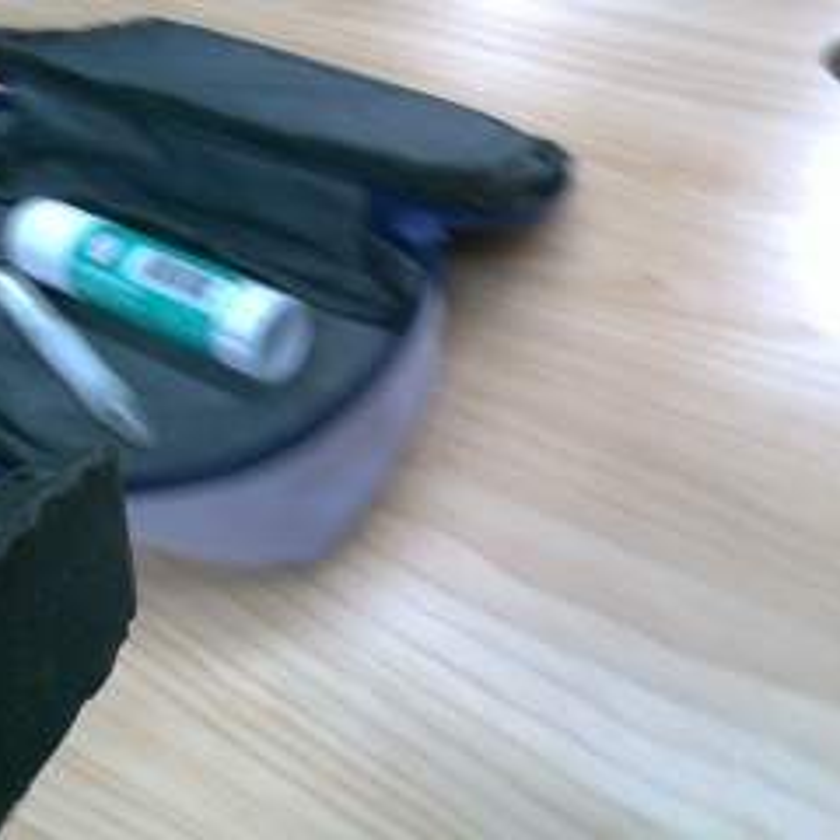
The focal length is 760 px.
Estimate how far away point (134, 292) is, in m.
0.215
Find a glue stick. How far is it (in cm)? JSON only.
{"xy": [159, 292], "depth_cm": 21.3}
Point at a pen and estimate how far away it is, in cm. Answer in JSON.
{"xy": [40, 323], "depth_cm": 22.7}
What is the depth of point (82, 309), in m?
0.233
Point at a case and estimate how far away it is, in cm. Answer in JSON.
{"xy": [278, 106], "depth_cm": 24.0}
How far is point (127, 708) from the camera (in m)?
0.174
